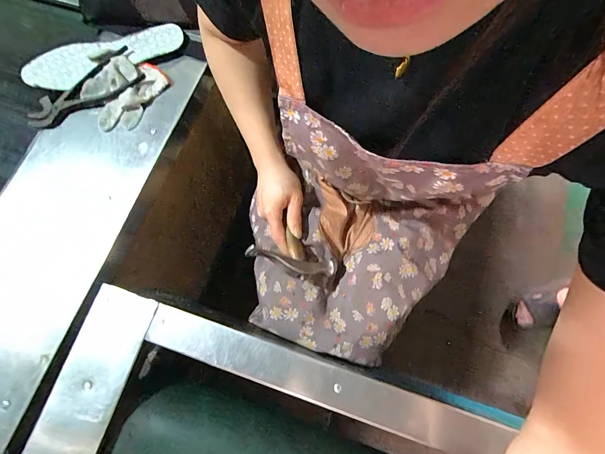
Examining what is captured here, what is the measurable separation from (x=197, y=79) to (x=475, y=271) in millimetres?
1085

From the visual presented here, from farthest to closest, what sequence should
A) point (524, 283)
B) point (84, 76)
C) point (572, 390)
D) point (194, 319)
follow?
point (524, 283)
point (84, 76)
point (194, 319)
point (572, 390)

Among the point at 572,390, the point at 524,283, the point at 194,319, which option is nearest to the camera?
the point at 572,390

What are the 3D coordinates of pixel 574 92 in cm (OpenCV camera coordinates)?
(14.7, -7.3, 17.2)

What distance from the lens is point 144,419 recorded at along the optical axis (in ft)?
1.290

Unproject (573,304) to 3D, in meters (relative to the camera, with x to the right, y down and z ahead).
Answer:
(0.201, 0.057, 0.236)

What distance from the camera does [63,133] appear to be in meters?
0.500

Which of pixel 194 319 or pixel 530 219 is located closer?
pixel 194 319

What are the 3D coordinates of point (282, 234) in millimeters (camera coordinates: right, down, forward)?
(-29, 12, 466)

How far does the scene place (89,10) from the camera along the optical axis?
568 millimetres

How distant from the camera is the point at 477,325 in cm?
108.3

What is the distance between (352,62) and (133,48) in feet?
1.529

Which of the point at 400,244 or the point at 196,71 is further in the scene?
the point at 196,71

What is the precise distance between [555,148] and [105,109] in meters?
0.584

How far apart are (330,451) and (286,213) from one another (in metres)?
0.323

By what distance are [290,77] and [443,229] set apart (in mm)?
368

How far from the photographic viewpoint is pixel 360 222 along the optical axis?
0.515 m

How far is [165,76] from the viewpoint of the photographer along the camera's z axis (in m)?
0.532

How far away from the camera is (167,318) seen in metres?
0.404

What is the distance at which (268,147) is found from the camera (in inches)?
18.13

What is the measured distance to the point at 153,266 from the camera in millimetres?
509

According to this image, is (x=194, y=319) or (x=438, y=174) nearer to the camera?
(x=438, y=174)

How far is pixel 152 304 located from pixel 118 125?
0.299m
